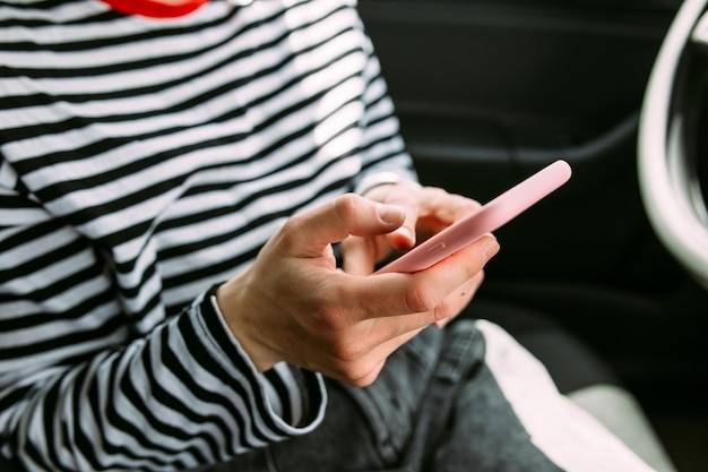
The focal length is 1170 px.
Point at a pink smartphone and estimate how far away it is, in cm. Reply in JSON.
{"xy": [483, 220], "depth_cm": 62.1}
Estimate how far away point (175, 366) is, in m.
0.767
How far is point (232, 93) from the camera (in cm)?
87.3
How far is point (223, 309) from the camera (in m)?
0.753
